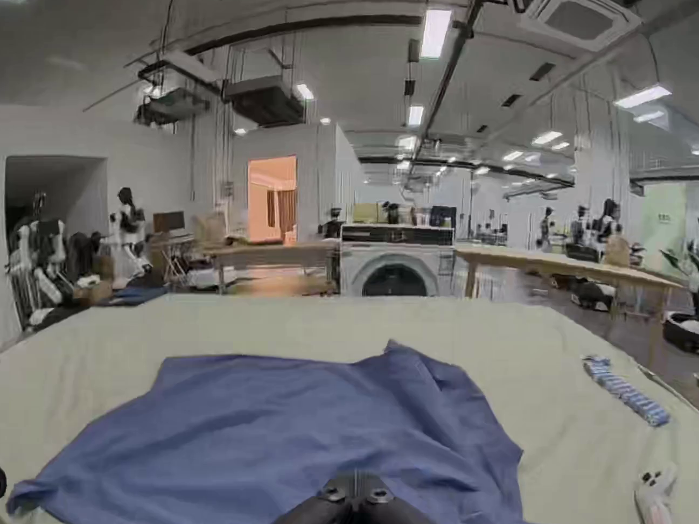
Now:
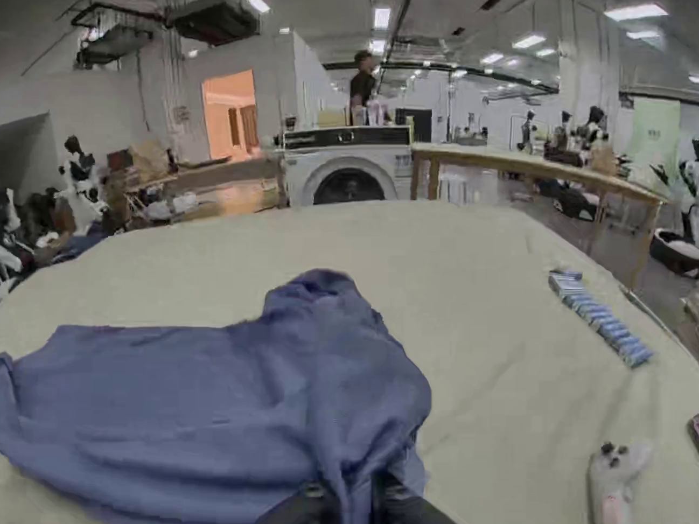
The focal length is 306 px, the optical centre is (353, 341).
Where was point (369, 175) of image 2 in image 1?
[413, 272]
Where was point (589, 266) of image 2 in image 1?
[614, 353]
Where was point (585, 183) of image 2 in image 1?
[602, 276]
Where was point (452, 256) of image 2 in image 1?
[503, 348]
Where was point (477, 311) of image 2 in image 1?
[533, 392]
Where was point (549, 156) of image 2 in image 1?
[568, 253]
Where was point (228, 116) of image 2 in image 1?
[266, 197]
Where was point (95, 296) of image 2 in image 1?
[171, 346]
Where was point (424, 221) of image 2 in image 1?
[473, 318]
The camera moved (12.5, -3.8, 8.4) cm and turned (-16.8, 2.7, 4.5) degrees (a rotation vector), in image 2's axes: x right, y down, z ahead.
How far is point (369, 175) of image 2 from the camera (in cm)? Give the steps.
In image 1: (413, 272)
Lens distortion: too large to triangulate
Depth ≈ 130.9 cm
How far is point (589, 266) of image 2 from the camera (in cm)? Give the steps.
In image 1: (614, 353)
Lens distortion: too large to triangulate
Depth ≈ 58.3 cm
